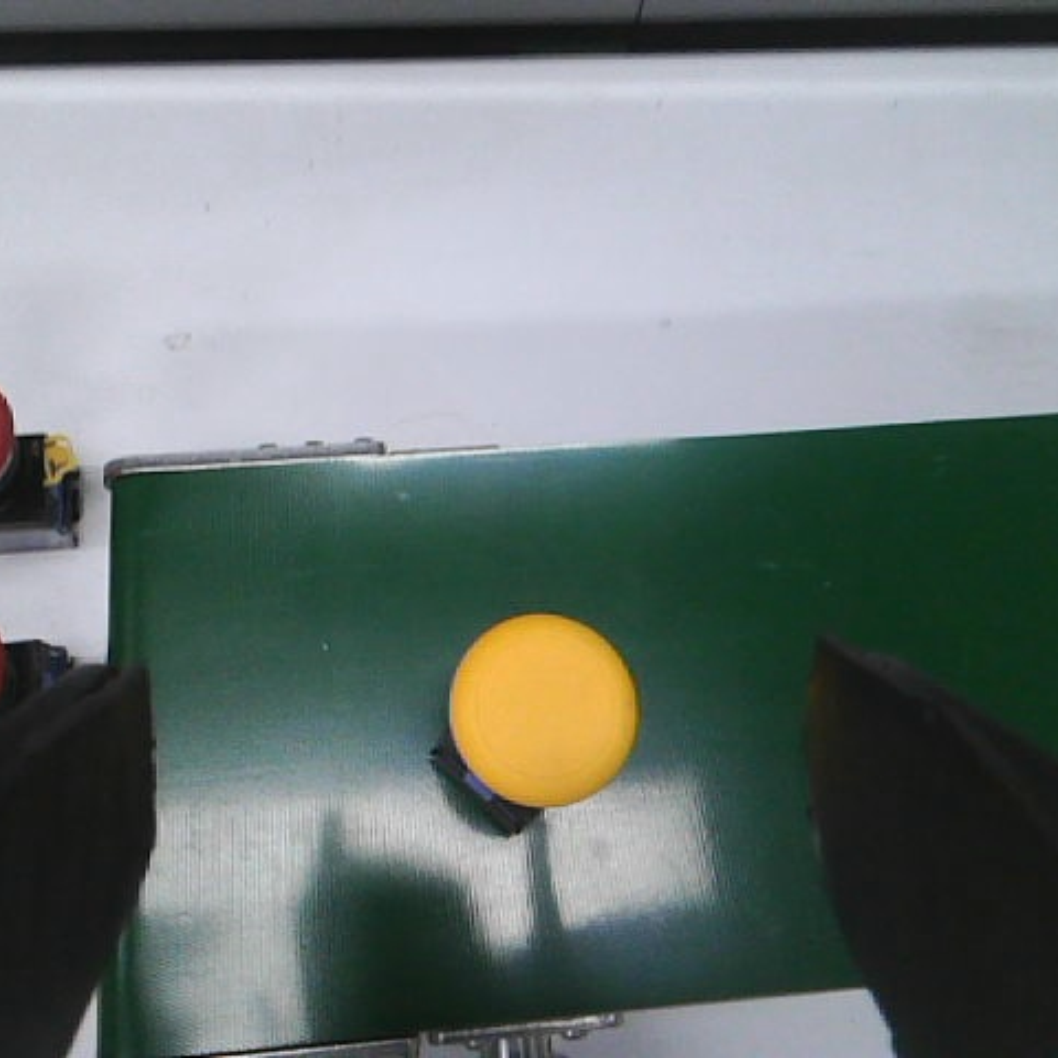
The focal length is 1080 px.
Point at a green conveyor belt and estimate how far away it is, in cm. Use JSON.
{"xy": [329, 902], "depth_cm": 27.0}
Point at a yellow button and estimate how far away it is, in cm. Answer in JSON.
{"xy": [545, 710], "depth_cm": 20.5}
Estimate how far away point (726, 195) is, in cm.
42.2
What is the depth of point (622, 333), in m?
0.401
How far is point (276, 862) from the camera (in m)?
0.273
